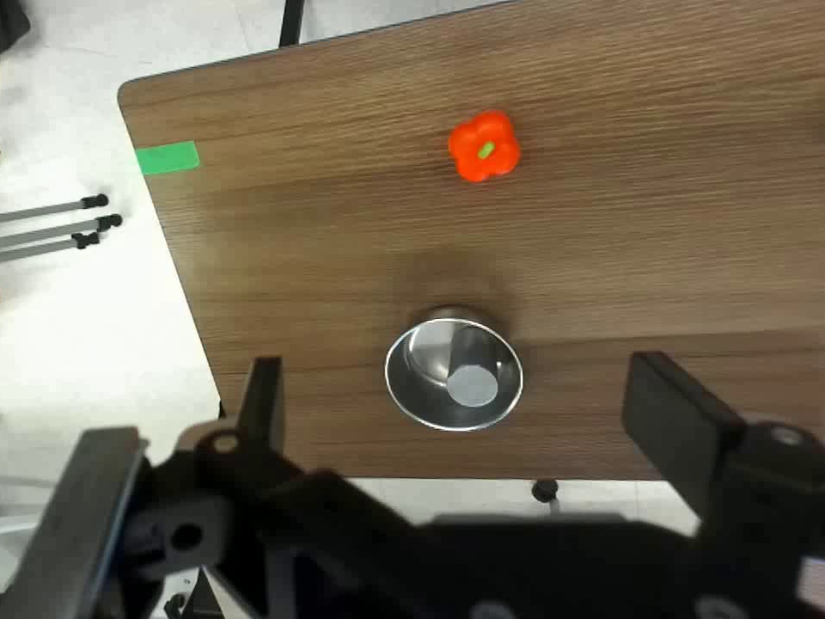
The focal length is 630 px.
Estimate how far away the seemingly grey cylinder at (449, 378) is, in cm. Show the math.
Actual size ≈ 11.2 cm
Edge pixels: (409, 414), (500, 333)
Size in the image = √((500 − 409)² + (414 − 333)²) = 122 px
Depth = focal length × actual size / size in the image = 630 × 11.2 / 122 = 57.8 cm
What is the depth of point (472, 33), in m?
0.465
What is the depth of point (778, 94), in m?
0.442
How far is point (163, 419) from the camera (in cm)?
175.1
